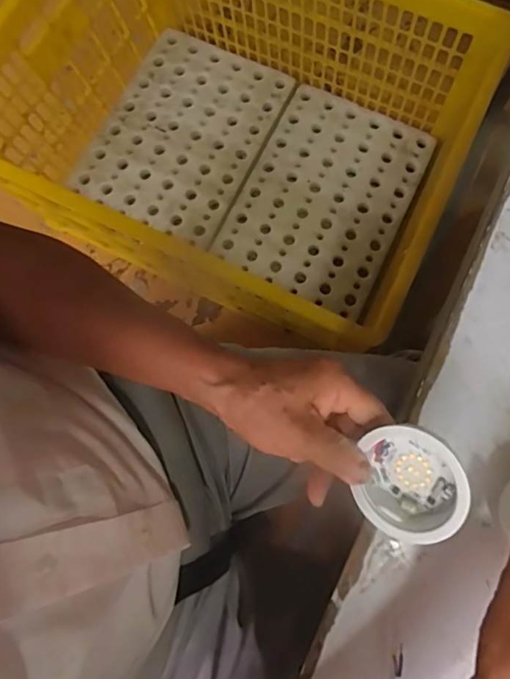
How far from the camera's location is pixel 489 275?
41.7cm

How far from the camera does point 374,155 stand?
1188 mm

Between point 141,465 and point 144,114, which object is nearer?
point 141,465

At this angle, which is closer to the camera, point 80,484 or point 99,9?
point 80,484

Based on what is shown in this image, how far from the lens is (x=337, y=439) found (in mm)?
337

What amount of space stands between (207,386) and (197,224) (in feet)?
3.111

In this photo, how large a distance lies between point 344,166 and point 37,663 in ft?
3.670

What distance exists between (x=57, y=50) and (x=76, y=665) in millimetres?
1078

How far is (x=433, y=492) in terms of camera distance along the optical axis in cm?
33.5

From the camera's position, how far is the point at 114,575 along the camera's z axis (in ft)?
1.116

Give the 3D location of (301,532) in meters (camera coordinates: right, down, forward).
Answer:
(0.051, 0.190, 0.566)

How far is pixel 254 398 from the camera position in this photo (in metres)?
0.323

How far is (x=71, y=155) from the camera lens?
1236mm

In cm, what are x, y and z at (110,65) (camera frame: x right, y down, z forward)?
(-34.0, -66.4, 120.3)

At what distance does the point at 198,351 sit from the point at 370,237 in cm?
91.1

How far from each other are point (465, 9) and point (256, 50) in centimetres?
56.3

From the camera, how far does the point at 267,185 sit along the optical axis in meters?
1.207

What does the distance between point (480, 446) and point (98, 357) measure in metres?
0.288

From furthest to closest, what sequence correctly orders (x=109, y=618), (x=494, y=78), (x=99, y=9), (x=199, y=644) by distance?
(x=99, y=9), (x=494, y=78), (x=199, y=644), (x=109, y=618)

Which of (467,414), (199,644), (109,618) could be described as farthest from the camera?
(199,644)

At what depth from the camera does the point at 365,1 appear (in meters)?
0.913

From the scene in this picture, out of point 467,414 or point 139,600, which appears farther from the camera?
point 467,414

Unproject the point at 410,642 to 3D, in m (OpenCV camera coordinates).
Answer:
(0.113, 0.209, 0.394)
